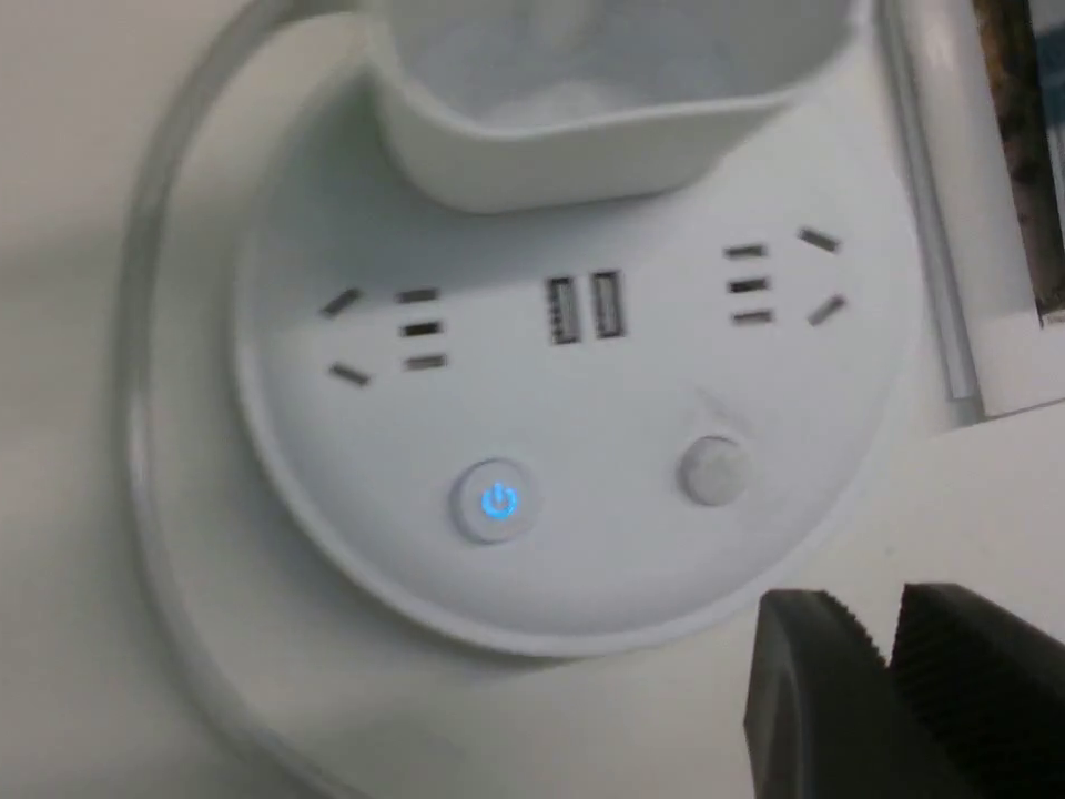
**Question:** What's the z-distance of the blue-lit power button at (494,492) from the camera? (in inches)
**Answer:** 7.5

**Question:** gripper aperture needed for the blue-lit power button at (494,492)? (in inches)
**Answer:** 0.7

